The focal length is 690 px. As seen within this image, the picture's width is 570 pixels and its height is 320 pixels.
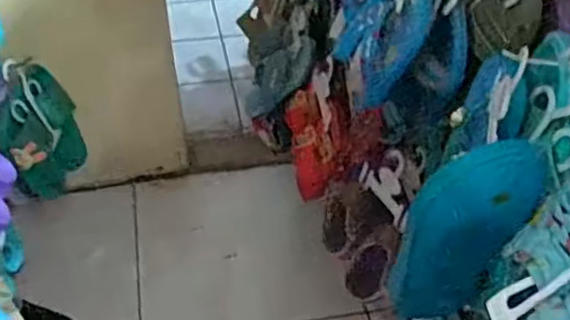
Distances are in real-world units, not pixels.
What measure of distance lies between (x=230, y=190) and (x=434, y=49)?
33.83 inches

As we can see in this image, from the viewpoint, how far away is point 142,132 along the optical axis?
137.3 cm

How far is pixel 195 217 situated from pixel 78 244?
24.2cm

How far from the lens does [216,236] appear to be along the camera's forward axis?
1.407m

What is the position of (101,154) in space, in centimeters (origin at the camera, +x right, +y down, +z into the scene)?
(-35.1, -0.9, 133.6)

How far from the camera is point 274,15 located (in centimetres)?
129.7

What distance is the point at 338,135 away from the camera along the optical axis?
0.967 metres

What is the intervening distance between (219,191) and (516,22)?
2.991ft

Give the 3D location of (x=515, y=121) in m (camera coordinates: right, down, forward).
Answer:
(0.201, -0.033, 0.599)

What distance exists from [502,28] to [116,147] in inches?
34.42

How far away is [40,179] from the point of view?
118.0 cm

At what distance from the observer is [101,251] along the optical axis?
4.292 feet

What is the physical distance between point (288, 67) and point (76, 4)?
14.32 inches

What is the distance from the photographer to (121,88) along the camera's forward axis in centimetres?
130.0

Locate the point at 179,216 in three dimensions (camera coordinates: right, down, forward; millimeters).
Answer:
(-216, 119, 1430)

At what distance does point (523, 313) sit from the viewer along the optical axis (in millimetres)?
480

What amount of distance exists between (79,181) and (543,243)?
1.013 meters

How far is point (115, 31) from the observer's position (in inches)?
48.31
